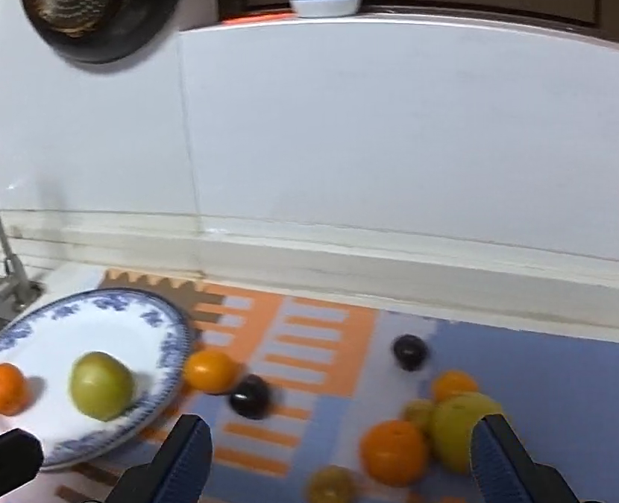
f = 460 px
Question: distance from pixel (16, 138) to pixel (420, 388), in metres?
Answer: around 0.55 metres

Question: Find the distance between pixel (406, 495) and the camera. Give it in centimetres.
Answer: around 24 centimetres

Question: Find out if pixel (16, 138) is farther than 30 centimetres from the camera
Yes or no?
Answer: yes

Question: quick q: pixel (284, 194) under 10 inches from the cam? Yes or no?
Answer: no

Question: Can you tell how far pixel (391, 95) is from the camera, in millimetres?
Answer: around 349 millimetres

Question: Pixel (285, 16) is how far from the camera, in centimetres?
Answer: around 37 centimetres

